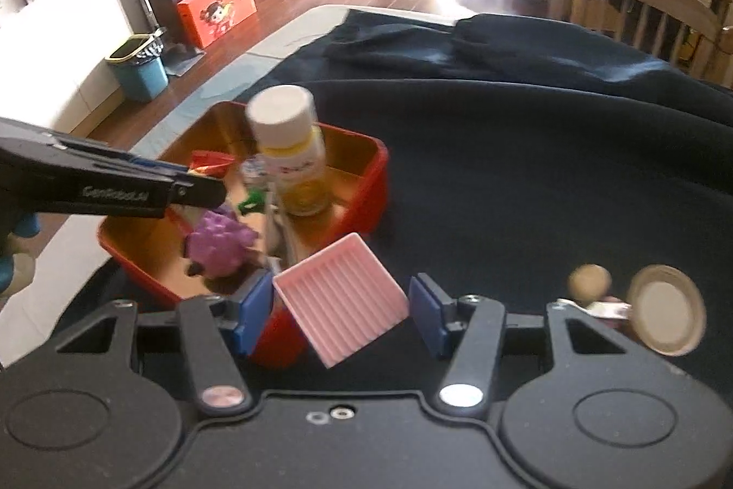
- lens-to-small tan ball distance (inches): 9.8
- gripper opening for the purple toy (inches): 1.8
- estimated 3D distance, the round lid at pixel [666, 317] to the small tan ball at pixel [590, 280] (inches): 3.0
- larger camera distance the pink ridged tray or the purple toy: purple toy
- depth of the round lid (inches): 8.7
